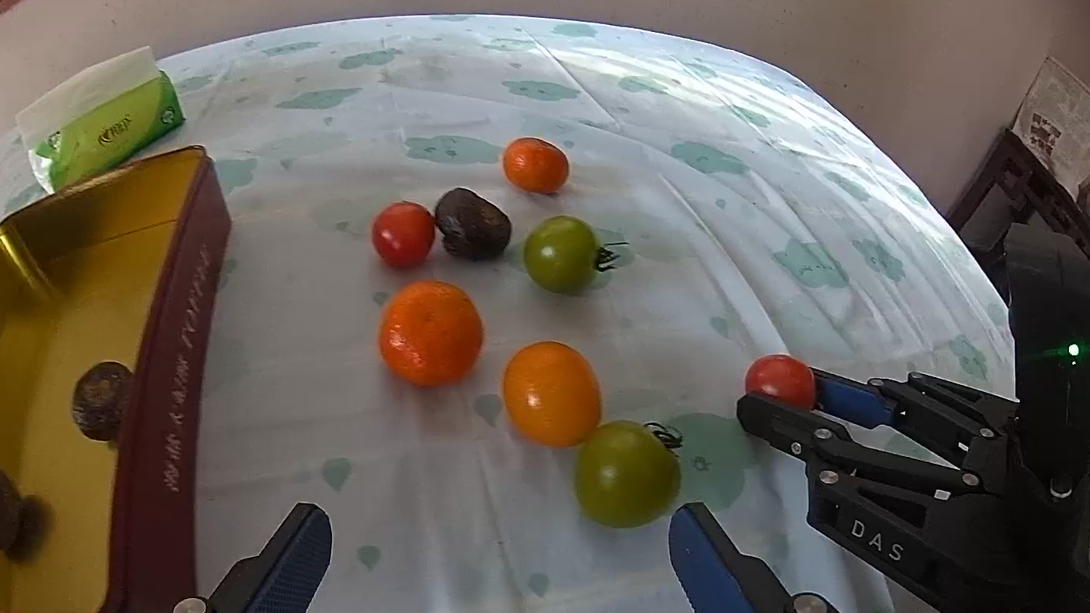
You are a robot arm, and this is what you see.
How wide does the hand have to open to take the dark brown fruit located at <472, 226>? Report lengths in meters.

Looks like 0.038m.

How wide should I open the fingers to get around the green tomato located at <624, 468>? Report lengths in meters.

About 0.035m, judging by the image.

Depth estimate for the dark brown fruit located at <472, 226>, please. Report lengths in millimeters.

About 213mm.

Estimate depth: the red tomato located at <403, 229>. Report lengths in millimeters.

209mm or so.

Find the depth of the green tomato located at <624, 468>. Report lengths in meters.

0.150m.

